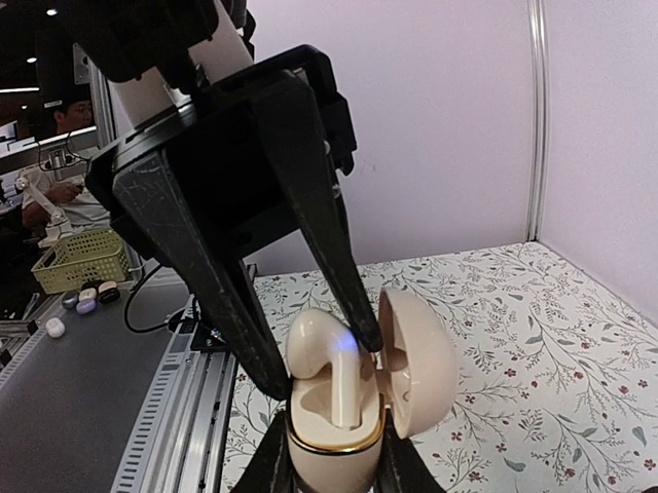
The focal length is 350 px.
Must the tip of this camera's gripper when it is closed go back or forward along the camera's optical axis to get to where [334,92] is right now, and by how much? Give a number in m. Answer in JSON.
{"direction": "forward", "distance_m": 0.034}

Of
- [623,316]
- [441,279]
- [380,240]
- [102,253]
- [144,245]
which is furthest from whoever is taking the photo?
[102,253]

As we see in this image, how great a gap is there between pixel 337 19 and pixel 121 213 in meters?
0.698

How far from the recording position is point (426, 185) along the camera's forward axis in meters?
0.786

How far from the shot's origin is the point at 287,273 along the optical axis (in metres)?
0.832

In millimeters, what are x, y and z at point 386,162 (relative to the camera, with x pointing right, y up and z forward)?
(125, 181, 757)

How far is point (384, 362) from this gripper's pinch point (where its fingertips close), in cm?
2.7

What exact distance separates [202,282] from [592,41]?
82.9cm

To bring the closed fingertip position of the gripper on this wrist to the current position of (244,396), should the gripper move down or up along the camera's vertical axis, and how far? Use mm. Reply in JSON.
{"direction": "down", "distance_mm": 153}

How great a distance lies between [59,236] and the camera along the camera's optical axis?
102.2 centimetres

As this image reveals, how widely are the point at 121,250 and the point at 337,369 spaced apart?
846 mm

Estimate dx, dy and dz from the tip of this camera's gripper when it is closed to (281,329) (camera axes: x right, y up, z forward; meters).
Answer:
(-0.083, -0.090, 0.480)

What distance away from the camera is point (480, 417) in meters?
0.358

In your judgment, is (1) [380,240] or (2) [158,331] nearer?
(2) [158,331]

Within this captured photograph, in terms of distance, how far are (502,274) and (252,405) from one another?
1.779ft

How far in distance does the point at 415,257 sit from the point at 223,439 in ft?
2.056

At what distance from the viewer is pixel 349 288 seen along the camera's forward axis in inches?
3.24

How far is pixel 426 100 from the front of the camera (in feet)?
2.333

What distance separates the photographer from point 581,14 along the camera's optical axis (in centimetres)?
50.0

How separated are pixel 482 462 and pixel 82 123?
42.53 inches

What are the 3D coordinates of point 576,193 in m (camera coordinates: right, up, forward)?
(0.563, 0.116, 0.659)

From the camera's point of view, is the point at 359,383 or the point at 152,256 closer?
the point at 359,383

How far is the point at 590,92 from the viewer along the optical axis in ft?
1.801

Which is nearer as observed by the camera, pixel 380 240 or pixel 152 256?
pixel 152 256

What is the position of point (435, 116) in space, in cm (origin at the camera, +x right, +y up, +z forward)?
(23.7, 28.6, 72.7)

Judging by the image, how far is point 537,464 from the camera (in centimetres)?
27.9

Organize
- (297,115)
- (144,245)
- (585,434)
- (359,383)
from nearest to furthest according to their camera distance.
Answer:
(359,383) → (297,115) → (144,245) → (585,434)
